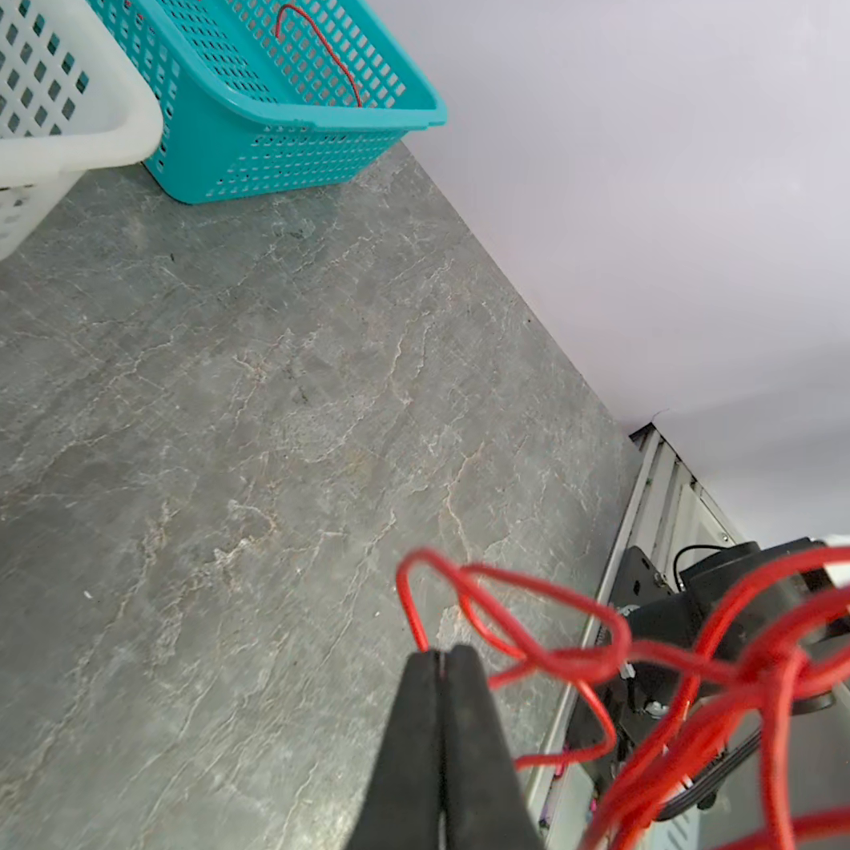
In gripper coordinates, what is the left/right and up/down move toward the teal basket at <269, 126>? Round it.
9 cm to the left, 7 cm up
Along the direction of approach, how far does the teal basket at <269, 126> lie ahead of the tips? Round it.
about 27 cm
